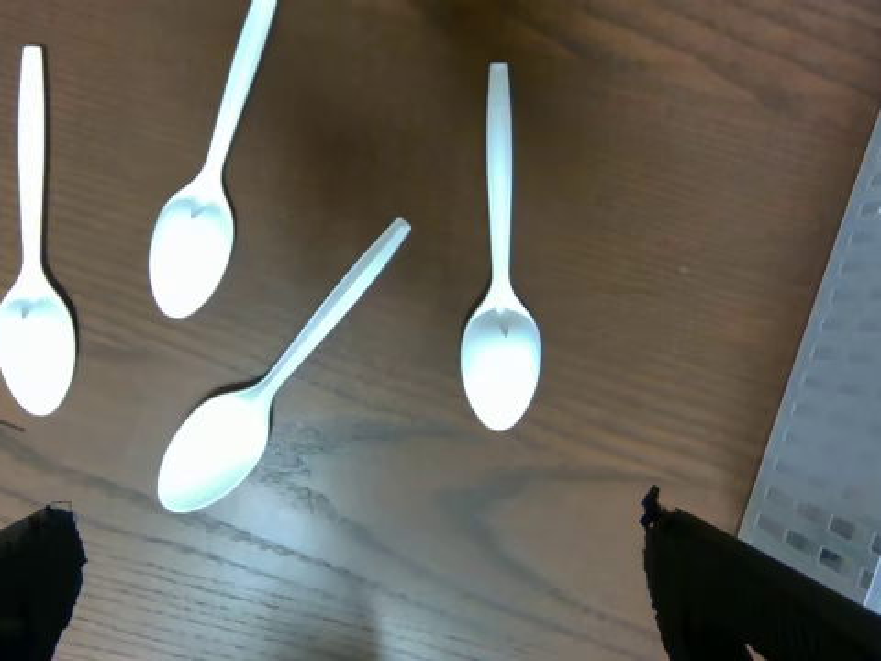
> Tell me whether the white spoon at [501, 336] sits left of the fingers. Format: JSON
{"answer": false}
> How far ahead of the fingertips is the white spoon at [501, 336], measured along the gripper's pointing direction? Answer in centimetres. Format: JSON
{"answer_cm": 17.9}
